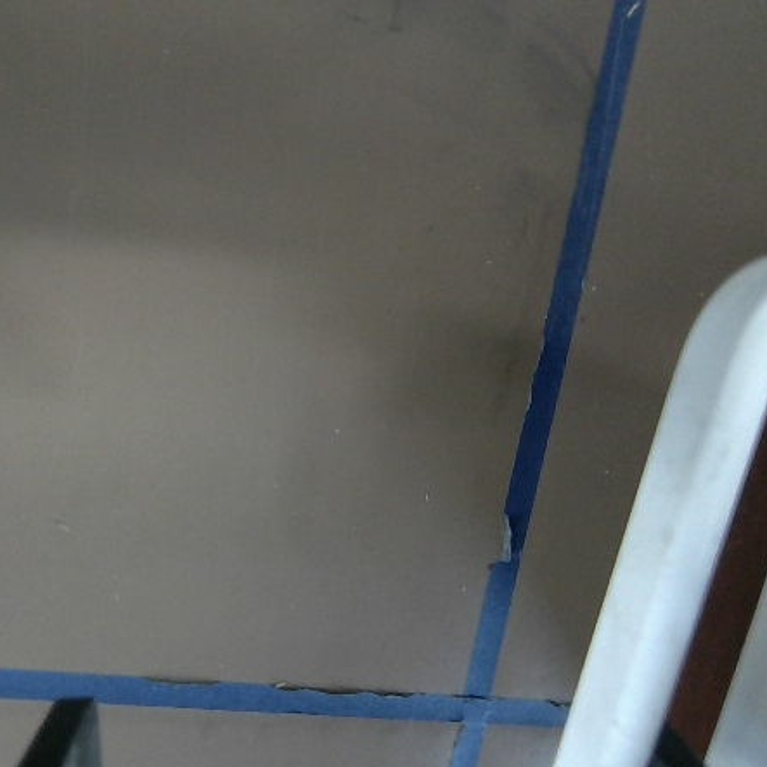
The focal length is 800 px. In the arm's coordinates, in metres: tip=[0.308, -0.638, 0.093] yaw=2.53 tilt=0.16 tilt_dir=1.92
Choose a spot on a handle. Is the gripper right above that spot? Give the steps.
Handle: pixel (689, 522)
Spot straight below the gripper: (276, 551)
Error right in the picture ≈ 0.060 m
Error up in the picture ≈ 0.041 m
Picture right, in the arm's axes = (cos(yaw), sin(yaw)) = (cos(2.53), sin(2.53)) = (-0.819, 0.574)
Picture up, in the arm's axes = (-sin(yaw), cos(yaw)) = (-0.574, -0.819)
Move = error right * picture right + error up * picture up = 0.060 * (-0.819, 0.574) + 0.041 * (-0.574, -0.819) = (-0.073, 0.001) m
Target = tip + move = (0.308, -0.638) + (-0.073, 0.001) = (0.235, -0.637) m
Distance to move = sqrt((-0.073)^2 + 0.001^2) = 0.073 m
Lined up (within 0.02 m)? 0.073 >= 0.02, so no
